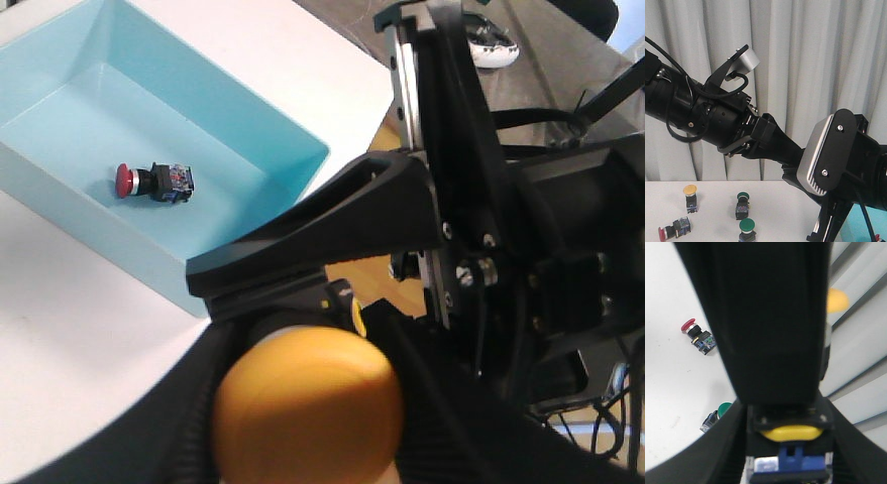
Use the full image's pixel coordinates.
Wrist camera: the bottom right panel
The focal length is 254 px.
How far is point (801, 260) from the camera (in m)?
0.056
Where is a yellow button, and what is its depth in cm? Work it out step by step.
Location: (790, 433)
Edges: (762, 435), (822, 431)
Size in pixels = sqrt((822 - 762)**2 + (435 - 431)**2) = 60 px
True size ~ 2.0 cm
Distance from the camera = focal length * true size / size in pixels = 254 * 2.0 / 60 = 8.5 cm
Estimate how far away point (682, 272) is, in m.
0.663
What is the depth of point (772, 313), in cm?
6.3
